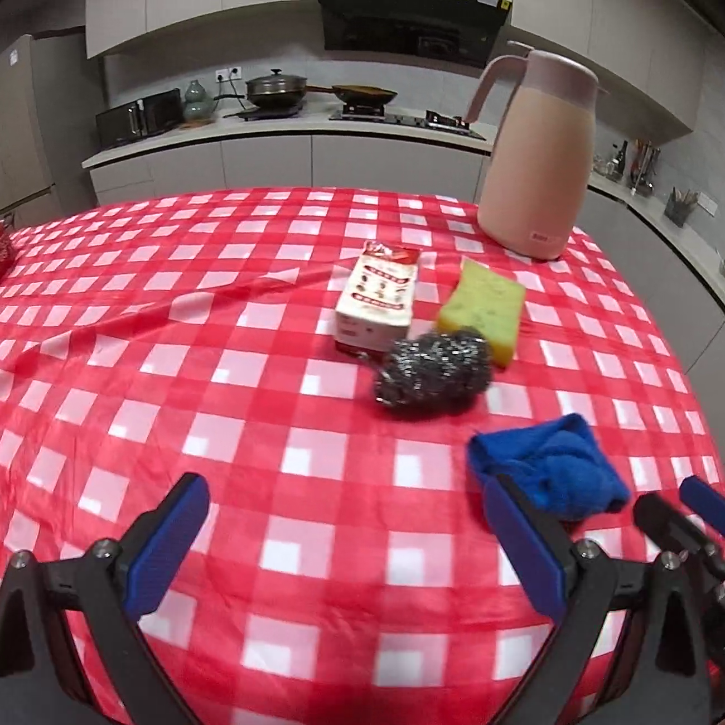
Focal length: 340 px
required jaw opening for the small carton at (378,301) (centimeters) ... 5.0
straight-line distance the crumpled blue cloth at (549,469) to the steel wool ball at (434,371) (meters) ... 0.084
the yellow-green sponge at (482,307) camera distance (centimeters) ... 24.7
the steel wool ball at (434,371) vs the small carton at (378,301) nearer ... steel wool ball
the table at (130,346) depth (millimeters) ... 239
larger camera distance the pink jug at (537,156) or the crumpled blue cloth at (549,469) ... pink jug
